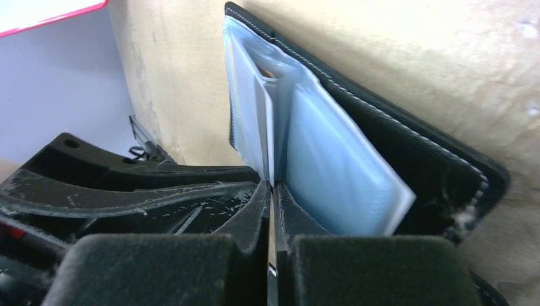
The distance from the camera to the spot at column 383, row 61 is 9.8cm.
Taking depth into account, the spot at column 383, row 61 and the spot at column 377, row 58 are 0.3cm apart.
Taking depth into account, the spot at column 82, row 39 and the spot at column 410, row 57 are 71.5cm apart.
